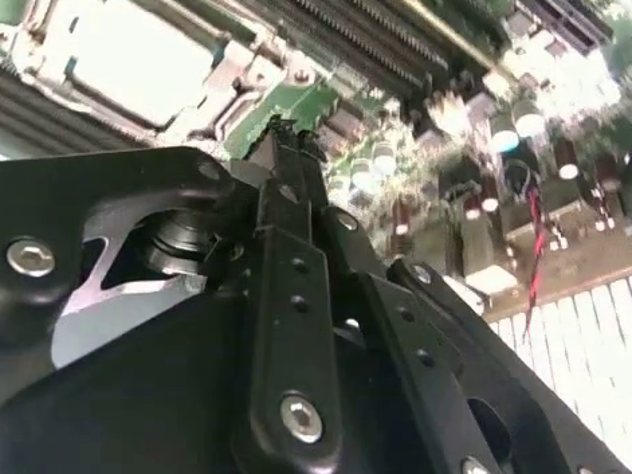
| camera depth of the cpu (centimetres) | 17.8 |
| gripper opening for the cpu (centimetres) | 4.1 |
